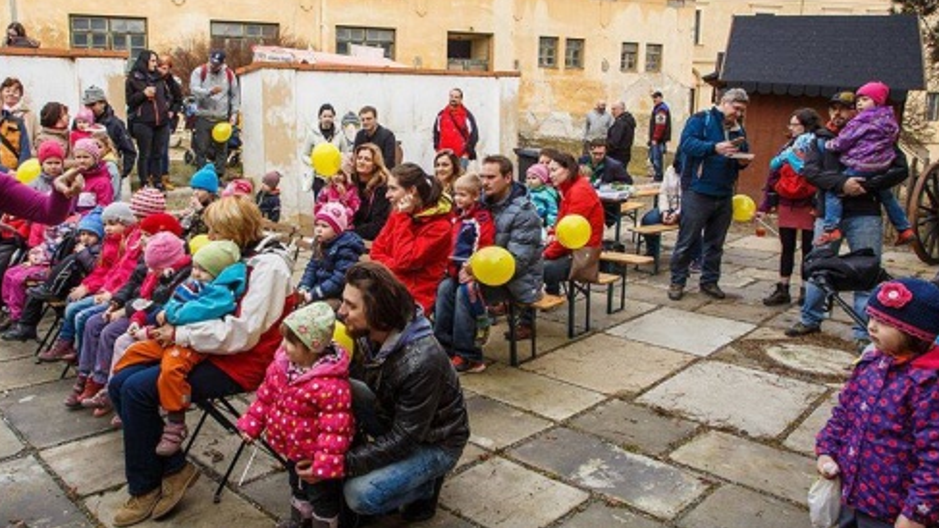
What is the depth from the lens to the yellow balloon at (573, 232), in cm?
582.8
